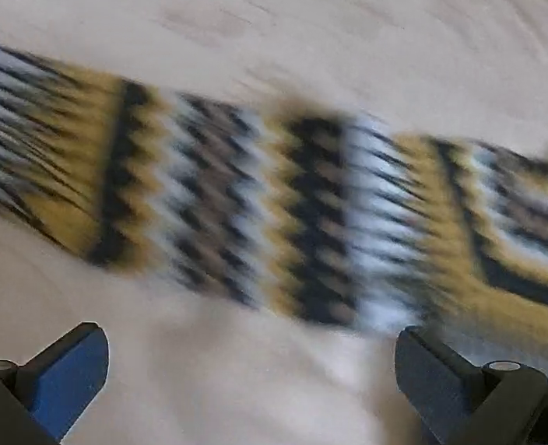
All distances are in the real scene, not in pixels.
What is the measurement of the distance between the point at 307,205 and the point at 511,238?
0.150 meters

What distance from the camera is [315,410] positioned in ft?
0.920

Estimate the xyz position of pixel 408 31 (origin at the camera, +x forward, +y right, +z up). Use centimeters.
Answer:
(46.6, 11.5, 16.2)

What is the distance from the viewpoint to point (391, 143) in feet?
1.260

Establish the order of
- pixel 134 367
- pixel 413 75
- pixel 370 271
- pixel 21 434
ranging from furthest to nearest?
pixel 413 75
pixel 370 271
pixel 134 367
pixel 21 434

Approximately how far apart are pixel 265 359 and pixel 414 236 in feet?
0.408

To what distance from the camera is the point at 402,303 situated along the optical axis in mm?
321

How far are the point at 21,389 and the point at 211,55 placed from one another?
31.1 cm

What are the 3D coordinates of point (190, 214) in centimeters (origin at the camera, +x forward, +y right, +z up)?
(31.0, -4.5, 0.4)

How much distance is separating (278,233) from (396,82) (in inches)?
6.91

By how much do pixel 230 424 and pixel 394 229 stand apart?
0.506ft

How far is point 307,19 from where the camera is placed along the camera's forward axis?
0.429m

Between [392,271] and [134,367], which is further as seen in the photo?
[392,271]

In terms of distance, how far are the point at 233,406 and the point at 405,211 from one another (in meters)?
0.163

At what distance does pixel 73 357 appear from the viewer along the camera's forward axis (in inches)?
4.59

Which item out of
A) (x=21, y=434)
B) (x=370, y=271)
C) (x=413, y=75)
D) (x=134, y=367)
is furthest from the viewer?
(x=413, y=75)

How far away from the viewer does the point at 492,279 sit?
350 millimetres

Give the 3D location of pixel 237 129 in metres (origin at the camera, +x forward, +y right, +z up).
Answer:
(0.349, -0.022, 0.056)

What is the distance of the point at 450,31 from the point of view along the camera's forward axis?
19.27 inches

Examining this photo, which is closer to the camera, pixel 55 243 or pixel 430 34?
pixel 55 243

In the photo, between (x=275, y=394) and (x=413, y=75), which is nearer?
(x=275, y=394)

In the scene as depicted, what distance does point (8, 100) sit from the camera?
1.006 feet

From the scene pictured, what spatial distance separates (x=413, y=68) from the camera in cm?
43.9
